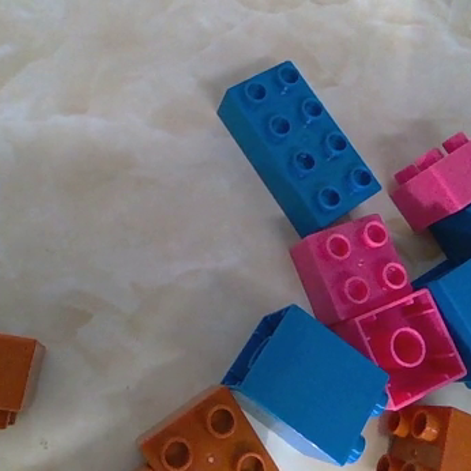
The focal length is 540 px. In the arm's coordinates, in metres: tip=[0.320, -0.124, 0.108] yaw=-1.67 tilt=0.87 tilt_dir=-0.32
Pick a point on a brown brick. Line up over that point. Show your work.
Brown brick: pixel (211, 456)
Going straight down, the gripper lands at: (153, 401)
Error right in the image ≈ 0.016 m
Error up in the image ≈ -0.016 m
Image right, in the arm's axes = (cos(yaw), sin(yaw)) = (cos(-1.67), sin(-1.67)) = (-0.099, -0.995)
Image up, in the arm's axes = (-sin(yaw), cos(yaw)) = (0.995, -0.099)
Move = error right · image right + error up · image up = 0.016 · (-0.099, -0.995) + (-0.016) · (0.995, -0.099) = (-0.018, -0.014) m
Target = tip + move = (0.320, -0.124) + (-0.018, -0.014) = (0.302, -0.138) m
Distance to move = √((-0.018)² + (-0.014)²) = 0.023 m
Lined up to begin with (within 0.02 m)? 0.023 ≥ 0.02, so no
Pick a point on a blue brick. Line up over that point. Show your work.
Blue brick: pixel (309, 383)
Going straight down, the gripper lands at: (153, 401)
Error right in the image ≈ 0.043 m
Error up in the image ≈ 0.005 m
Image right, in the arm's axes = (cos(yaw), sin(yaw)) = (cos(-1.67), sin(-1.67)) = (-0.099, -0.995)
Image up, in the arm's axes = (-sin(yaw), cos(yaw)) = (0.995, -0.099)
Move = error right · image right + error up · image up = 0.043 · (-0.099, -0.995) + 0.005 · (0.995, -0.099) = (0.001, -0.043) m
Target = tip + move = (0.320, -0.124) + (0.001, -0.043) = (0.321, -0.167) m
Distance to move = √(0.001² + (-0.043)²) = 0.043 m
Lined up to begin with (within 0.02 m)? 0.043 ≥ 0.02, so no
